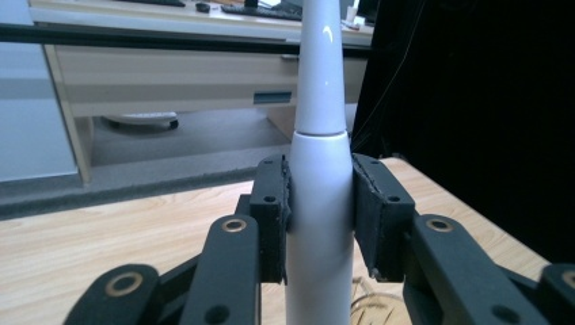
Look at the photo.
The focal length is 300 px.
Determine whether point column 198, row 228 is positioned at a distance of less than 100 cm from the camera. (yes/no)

yes

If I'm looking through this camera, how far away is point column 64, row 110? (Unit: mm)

~1088 mm

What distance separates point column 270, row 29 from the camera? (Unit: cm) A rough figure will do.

~122 cm

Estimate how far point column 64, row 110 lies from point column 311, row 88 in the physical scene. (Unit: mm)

~1316 mm

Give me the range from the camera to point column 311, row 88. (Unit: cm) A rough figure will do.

~9 cm

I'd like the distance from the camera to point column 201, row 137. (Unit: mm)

~1732 mm

